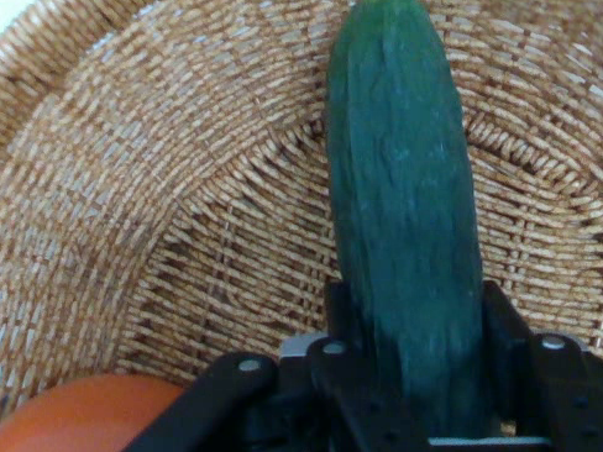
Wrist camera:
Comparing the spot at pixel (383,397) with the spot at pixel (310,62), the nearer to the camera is the spot at pixel (383,397).
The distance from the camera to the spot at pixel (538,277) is 227 mm.
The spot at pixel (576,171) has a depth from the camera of 226 mm.
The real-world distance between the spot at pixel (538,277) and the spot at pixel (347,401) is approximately 124 mm.
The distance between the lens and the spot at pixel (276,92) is 242 mm.
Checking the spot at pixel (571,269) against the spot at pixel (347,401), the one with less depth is the spot at pixel (347,401).
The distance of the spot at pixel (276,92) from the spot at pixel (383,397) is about 140 mm.
